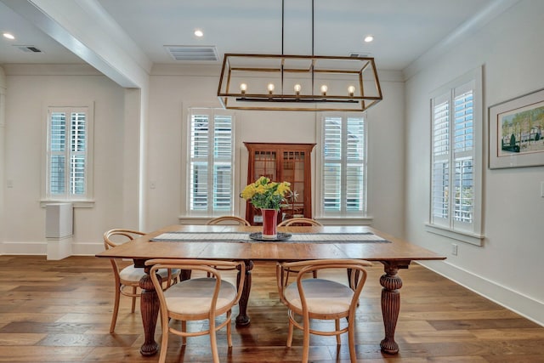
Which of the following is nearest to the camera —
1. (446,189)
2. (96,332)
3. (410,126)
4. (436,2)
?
(96,332)

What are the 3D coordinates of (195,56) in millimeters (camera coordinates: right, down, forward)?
(-1134, -1862, 4172)

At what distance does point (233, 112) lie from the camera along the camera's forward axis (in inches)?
179

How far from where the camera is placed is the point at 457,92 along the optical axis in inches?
137

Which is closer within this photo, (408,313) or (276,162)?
(408,313)

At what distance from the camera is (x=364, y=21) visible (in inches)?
129

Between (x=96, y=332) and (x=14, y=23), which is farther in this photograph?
(x=14, y=23)

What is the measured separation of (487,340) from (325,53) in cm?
378

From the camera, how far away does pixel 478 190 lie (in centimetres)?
313

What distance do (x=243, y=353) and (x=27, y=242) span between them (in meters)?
4.53

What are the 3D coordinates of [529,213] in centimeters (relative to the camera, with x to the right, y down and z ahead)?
(237, 30, 258)

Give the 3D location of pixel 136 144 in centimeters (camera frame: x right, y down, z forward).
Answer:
(-205, -55, 423)

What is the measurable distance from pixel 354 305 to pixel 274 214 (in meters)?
0.96

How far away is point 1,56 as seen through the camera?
420cm

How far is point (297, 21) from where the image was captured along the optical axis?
3.28m

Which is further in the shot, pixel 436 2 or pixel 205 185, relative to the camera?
pixel 205 185

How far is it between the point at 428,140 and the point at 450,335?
107 inches

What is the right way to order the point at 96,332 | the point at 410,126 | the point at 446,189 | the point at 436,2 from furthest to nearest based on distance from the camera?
1. the point at 410,126
2. the point at 446,189
3. the point at 436,2
4. the point at 96,332

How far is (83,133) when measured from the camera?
455cm

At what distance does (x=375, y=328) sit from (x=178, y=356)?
159 centimetres

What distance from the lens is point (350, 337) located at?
181 cm

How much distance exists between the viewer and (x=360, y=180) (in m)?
4.66

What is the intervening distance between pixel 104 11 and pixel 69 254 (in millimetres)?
3619
